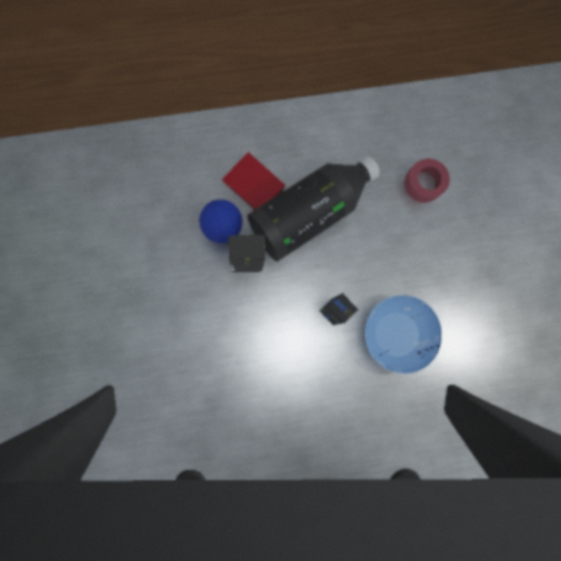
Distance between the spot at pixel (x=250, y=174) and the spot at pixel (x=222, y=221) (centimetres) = 9
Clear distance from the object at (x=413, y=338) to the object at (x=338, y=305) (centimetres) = 2
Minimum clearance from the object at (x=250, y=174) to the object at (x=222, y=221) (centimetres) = 2
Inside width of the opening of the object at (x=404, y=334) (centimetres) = 10
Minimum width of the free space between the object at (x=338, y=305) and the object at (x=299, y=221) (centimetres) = 8
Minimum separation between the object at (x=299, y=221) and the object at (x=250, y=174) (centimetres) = 1
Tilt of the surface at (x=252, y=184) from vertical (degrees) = 90
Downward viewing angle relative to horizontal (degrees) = 80
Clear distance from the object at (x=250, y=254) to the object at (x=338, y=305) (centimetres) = 9
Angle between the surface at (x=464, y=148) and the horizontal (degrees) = 0
